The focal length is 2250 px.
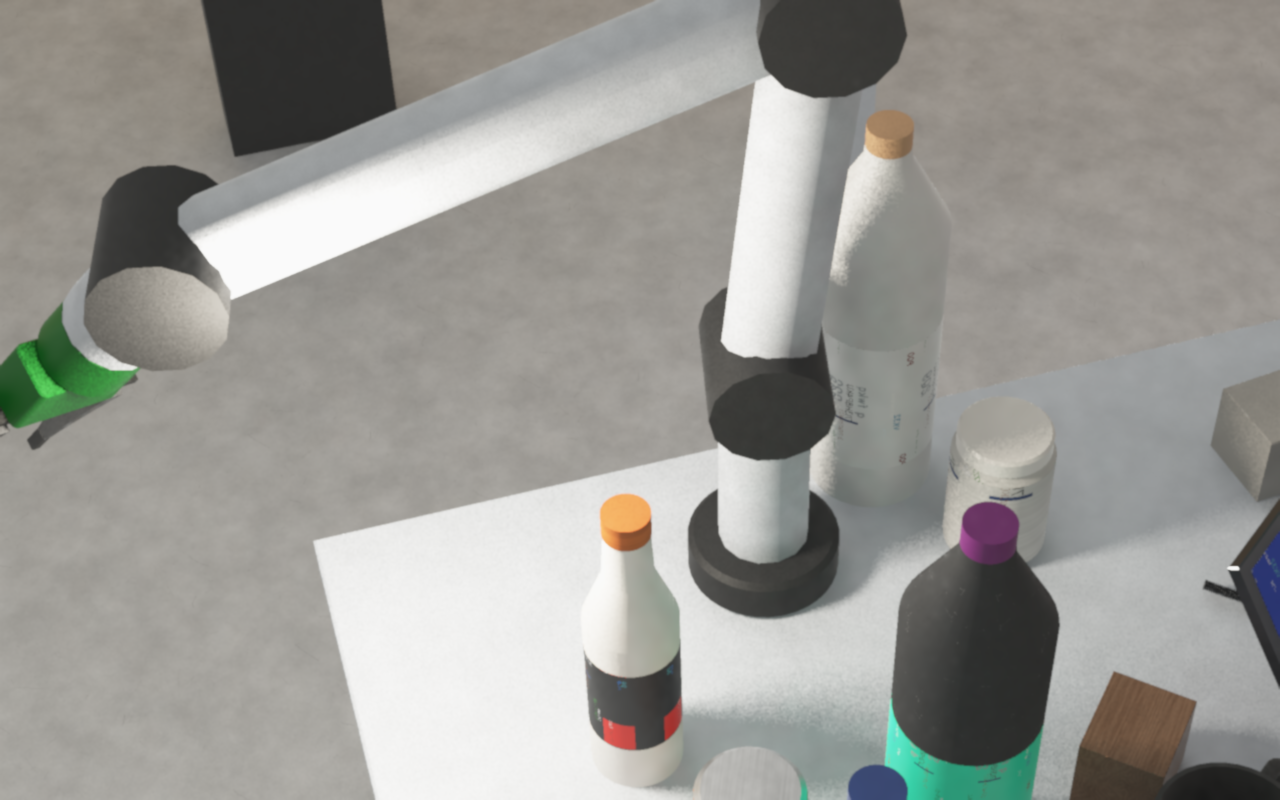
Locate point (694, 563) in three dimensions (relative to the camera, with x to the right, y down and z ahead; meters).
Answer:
(0.037, 0.112, 1.535)

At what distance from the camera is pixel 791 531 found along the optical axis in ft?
4.94

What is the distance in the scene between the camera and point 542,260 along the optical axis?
3.05 metres

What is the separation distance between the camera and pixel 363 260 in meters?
3.06

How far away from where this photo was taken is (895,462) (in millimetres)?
1570

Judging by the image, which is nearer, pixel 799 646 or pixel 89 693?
pixel 799 646

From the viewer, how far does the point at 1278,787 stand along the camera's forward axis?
1.32 meters

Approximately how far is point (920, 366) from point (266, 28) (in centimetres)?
179.0

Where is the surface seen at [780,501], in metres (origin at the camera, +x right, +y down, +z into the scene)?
(0.092, 0.067, 1.478)

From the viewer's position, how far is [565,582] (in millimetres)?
1560

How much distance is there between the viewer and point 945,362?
289.0 cm

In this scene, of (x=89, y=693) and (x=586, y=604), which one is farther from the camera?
(x=89, y=693)

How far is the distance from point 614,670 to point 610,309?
1648 mm

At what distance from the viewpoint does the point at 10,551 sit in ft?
8.89

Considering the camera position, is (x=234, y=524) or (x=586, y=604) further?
(x=234, y=524)

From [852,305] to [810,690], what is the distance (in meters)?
0.26

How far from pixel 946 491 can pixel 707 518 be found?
0.544ft

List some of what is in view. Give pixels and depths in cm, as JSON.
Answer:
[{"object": "block", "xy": [1132, 742], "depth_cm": 137.8}]
